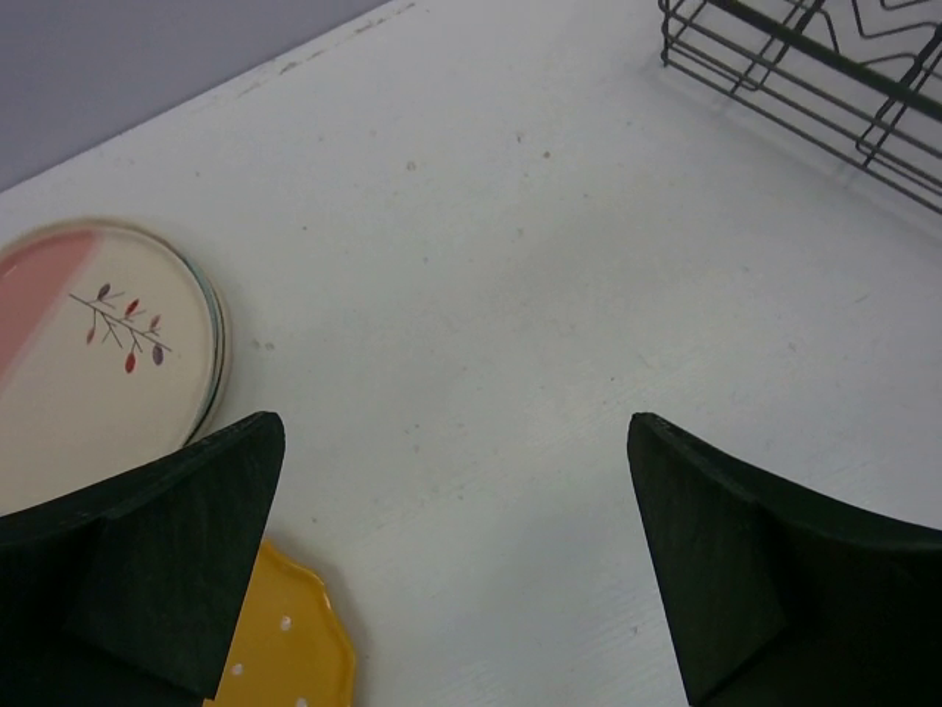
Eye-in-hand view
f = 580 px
Query: With the camera held level facing south, which way from centre lies the cream-and-pink plate near column 115, row 346, east or west?
Result: East.
Query: Nudging the pink segment near column 37, row 273 sideways with fingers on its right side in the camera's view: toward the gripper or away from the gripper?
Result: Away from the gripper.
